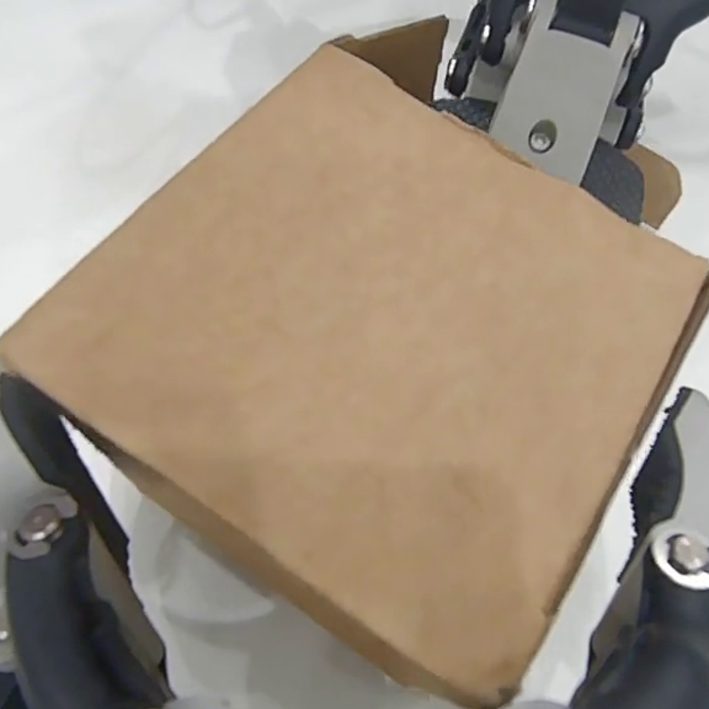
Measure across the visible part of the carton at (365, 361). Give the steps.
True size ≈ 9.2 cm
Edges: (125, 221), (606, 501)
Size in pixels = √((606 - 125)² + (501 - 221)²) = 557 px
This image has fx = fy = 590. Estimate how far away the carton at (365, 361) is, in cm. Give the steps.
Depth = focal length × true size / size in pixels = 590 × 9.2 / 557 = 9.7 cm
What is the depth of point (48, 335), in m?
0.091
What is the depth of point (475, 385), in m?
0.096
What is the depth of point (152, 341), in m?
0.093
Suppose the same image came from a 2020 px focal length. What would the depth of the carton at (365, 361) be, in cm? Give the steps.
Depth = focal length × true size / size in pixels = 2020 × 9.2 / 557 = 33.4 cm
